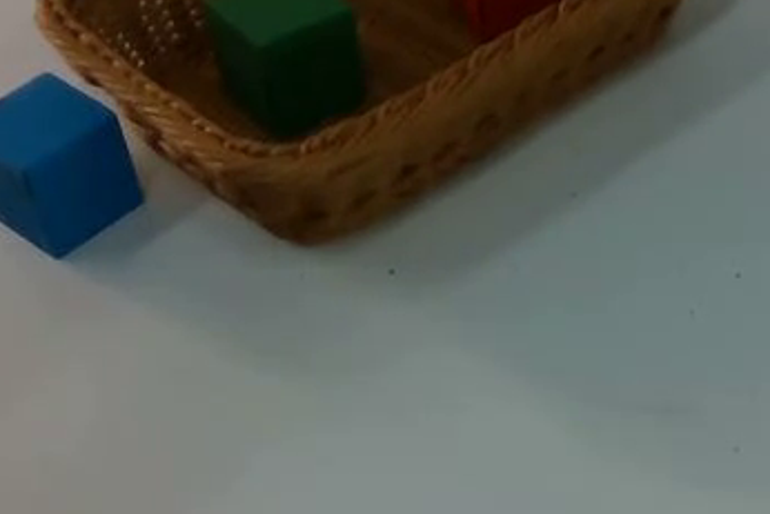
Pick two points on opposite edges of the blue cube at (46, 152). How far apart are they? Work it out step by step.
Actual span ≈ 6.7 cm
Edges: (12, 94), (94, 234)
Apparent span = sqrt((94 - 12)^2 + (234 - 94)^2) = 162 px
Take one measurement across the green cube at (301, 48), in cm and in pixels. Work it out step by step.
Actual span ≈ 6.6 cm
Edges: (220, 70), (356, 34)
Apparent span = sqrt((356 - 220)^2 + (70 - 34)^2) = 141 px
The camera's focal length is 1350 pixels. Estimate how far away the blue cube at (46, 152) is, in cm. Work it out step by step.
Depth = focal length * actual span / apparent span = 1350 * 6.7 / 162 = 55.8 cm
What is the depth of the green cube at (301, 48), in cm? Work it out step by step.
Depth = focal length * actual span / apparent span = 1350 * 6.6 / 141 = 63.2 cm
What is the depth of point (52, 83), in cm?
59.1
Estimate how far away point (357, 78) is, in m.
0.620
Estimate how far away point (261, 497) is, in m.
0.498
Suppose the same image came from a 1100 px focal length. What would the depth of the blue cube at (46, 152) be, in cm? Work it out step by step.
Depth = focal length * actual span / apparent span = 1100 * 6.7 / 162 = 45.5 cm
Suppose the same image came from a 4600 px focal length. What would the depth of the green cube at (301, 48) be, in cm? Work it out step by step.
Depth = focal length * actual span / apparent span = 4600 * 6.6 / 141 = 215.3 cm
